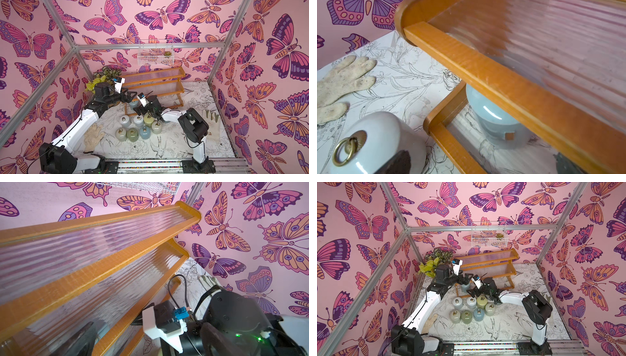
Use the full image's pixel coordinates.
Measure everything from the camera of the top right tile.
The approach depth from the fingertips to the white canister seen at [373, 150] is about 1.6 in.
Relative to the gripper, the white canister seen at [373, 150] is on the left.
